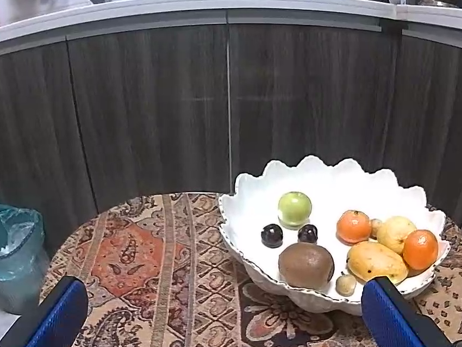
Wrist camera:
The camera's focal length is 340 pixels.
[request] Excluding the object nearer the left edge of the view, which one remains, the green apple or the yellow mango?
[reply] the yellow mango
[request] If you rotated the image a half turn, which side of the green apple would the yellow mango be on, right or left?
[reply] left
